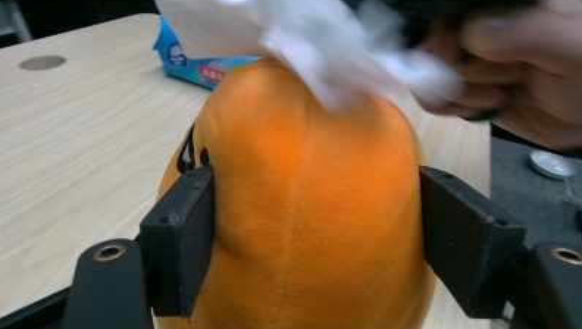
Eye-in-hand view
Input: What's the depth to the spot at column 363, row 174?
1: 0.082 m
2: 0.168 m
Output: 1
Input: Give the depth of the toy seen at column 306, row 210 relative to the camera.
1: 0.557 m
2: 0.149 m
3: 0.077 m
4: 0.289 m
Output: 3
Input: Tell me how far it is between the wipe seen at column 328, row 40 and the toy seen at column 306, row 210.
1: 0.237 m
2: 0.109 m
3: 0.050 m
4: 0.023 m
Output: 3
